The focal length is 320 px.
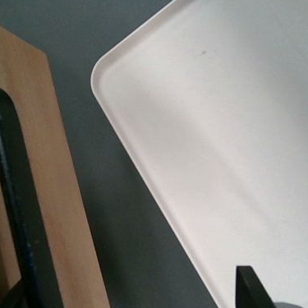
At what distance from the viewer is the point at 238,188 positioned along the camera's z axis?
34.9cm

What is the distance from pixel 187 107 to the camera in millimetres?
370

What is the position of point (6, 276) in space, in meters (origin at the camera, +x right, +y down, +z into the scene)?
(-0.071, 0.059, 0.151)

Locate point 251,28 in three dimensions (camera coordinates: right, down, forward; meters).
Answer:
(0.109, -0.140, 0.352)

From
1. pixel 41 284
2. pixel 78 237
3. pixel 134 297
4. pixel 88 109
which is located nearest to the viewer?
pixel 41 284

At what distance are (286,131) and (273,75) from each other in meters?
0.06

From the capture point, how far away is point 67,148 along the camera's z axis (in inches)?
9.78

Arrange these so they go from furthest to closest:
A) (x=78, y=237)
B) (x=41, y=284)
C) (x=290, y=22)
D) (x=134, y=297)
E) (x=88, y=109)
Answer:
(x=88, y=109)
(x=134, y=297)
(x=290, y=22)
(x=78, y=237)
(x=41, y=284)

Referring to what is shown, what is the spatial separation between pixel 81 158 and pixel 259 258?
0.24 m

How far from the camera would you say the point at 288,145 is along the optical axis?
33.6 centimetres

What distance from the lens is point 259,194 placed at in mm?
342

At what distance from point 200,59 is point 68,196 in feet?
0.75

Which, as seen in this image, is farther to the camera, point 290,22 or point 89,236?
point 290,22

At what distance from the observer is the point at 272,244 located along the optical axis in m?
0.34

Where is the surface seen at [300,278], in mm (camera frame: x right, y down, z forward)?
(155, 132, 325)

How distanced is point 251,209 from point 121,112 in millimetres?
192

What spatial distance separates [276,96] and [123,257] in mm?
259

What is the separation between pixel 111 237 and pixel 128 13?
0.919 feet

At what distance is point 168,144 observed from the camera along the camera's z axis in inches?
14.74

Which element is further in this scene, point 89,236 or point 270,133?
point 270,133

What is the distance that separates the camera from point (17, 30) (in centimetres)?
44.8

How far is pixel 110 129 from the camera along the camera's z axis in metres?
0.40

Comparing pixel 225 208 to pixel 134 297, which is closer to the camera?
pixel 225 208
